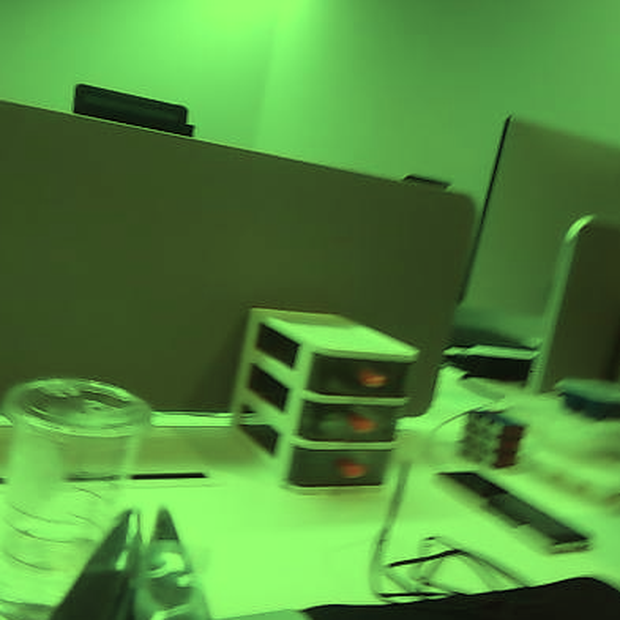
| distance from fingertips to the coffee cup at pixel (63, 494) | 0.366 m |
